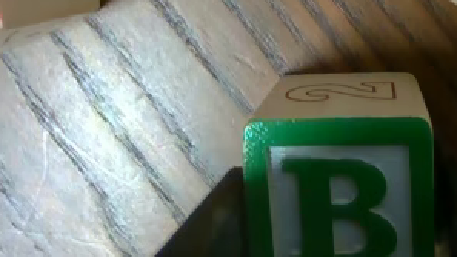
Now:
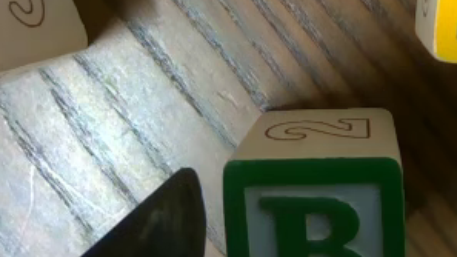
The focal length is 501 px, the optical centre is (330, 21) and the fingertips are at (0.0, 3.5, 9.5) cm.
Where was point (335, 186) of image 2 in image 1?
[360, 148]
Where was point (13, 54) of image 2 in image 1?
[22, 13]
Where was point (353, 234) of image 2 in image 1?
[379, 198]
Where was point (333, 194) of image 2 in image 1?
[358, 156]
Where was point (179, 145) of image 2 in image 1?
[194, 110]
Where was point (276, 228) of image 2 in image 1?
[299, 191]
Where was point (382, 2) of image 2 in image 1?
out of view
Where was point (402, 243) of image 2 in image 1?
[430, 208]
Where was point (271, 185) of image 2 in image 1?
[294, 146]
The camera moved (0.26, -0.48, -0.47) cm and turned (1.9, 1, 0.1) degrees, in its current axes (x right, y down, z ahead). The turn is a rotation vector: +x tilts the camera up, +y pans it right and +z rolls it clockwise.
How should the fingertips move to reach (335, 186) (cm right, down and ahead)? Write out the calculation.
Match in image 1: (360, 148)
Lens distortion: small
With the camera's turn undone = (360, 148) rotated by (-1.9, -1, -0.1) degrees = (352, 166)
Disparity in y = 166 − 186 = -20 px
Pixels from centre = 166 − 21 = 145 px
Depth = (focal length × move down − pixels from centre × move ahead) / disparity = (501 × (-0.48) − 145 × (-0.47)) / (-20) = (-240.48 − (-68.15)) / (-20) = -172.33 / (-20) = 8.6 cm
Right of the camera = (x − centre x) × depth / focal length = (335 − 330) × 8.6 / 501 = 0.1 cm
Down from the camera = (y − centre y) × depth / focal length = (186 − 21) × 8.6 / 501 = 2.8 cm
Offset = (right, down, depth) − fingertips = (0.1, 2.8, 8.6) − (0.0, 3.5, 9.5) = (0.1, -0.7, -0.9) cm
Would the fingertips close on that exact spot? yes
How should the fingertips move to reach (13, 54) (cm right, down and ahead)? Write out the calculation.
Match in image 1: (22, 13)
Lens distortion: small
With the camera's turn undone = (22, 13) rotated by (-1.9, -1, -0.1) degrees = (10, 30)
Disparity in y = 30 − 54 = -24 px
Pixels from centre = 30 − 21 = 9 px
Depth = (focal length × move down − pixels from centre × move ahead) / disparity = (501 × (-0.48) − 9 × (-0.47)) / (-24) = (-240.48 − (-4.23)) / (-24) = -236.25 / (-24) = 9.8 cm
Right of the camera = (x − centre x) × depth / focal length = (13 − 330) × 9.8 / 501 = -6.2 cm
Down from the camera = (y − centre y) × depth / focal length = (54 − 21) × 9.8 / 501 = 0.6 cm
Offset = (right, down, depth) − fingertips = (-6.2, 0.6, 9.8) − (0.0, 3.5, 9.5) = (-6.2, -2.9, 0.3) cm
Would the fingertips close on that exact spot? no
